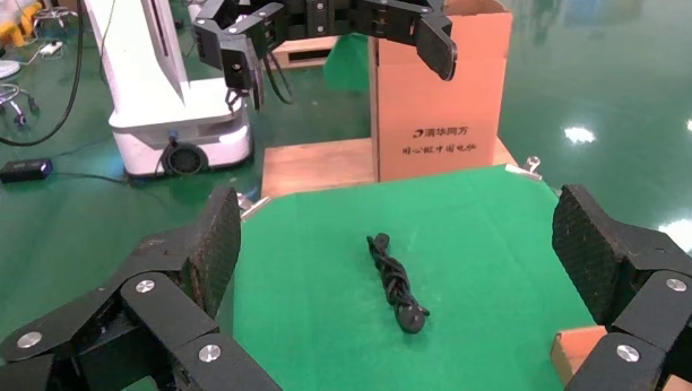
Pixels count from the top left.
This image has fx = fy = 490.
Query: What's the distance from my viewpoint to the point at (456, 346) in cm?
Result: around 66.5 cm
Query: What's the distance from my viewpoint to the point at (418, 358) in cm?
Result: around 65.3 cm
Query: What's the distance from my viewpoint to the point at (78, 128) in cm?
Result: around 267.6 cm
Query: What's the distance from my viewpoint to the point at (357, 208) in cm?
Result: around 92.1 cm
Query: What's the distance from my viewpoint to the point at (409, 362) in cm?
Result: around 65.0 cm
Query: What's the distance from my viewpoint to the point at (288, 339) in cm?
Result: around 68.9 cm
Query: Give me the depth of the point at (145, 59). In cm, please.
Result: around 207.8 cm
